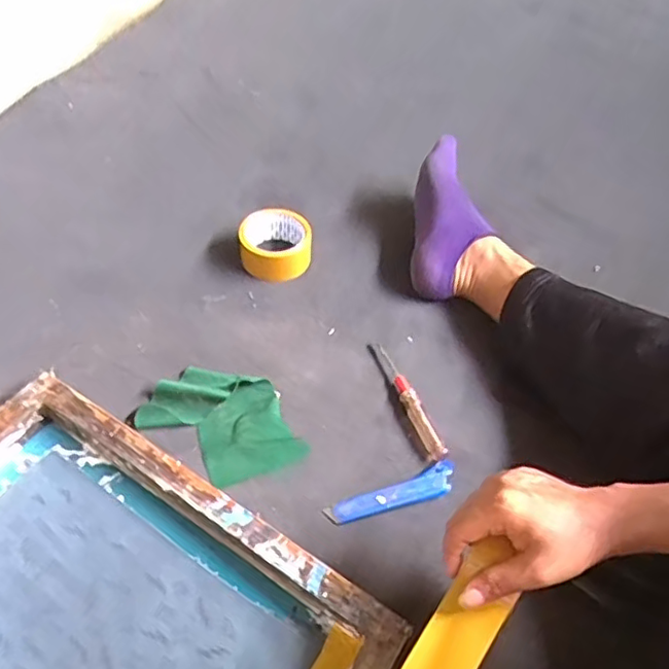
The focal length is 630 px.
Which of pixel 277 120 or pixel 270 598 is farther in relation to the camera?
pixel 277 120

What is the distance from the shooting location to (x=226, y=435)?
669 mm

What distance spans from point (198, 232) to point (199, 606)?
1.678 ft

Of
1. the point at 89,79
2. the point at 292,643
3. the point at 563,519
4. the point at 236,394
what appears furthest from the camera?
the point at 89,79

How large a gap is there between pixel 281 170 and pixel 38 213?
350 millimetres

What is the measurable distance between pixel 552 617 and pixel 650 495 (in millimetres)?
193

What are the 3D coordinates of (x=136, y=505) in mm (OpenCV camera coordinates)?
(-197, 171, 623)

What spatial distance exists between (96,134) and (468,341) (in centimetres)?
68.3

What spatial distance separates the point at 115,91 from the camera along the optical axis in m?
1.051

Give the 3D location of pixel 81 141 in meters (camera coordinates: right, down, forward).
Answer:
(-0.399, -0.305, 0.988)

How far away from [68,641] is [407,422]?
386 mm

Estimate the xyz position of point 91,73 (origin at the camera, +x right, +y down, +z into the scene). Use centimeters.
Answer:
(-41.5, -44.5, 106.6)

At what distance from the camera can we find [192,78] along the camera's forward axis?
1.094 meters

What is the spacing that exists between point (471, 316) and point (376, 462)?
0.747 ft

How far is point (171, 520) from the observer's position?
61.6 cm

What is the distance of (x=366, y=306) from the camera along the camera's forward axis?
78.3 centimetres

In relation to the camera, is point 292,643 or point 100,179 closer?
point 292,643

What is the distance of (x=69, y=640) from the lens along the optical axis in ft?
1.801

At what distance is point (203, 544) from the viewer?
0.604 metres

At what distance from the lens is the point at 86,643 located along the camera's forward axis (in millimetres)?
549

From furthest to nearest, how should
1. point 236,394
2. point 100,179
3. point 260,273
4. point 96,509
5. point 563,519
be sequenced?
point 100,179 → point 260,273 → point 236,394 → point 96,509 → point 563,519

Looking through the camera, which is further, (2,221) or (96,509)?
(2,221)

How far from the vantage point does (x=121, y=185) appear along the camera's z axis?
948mm
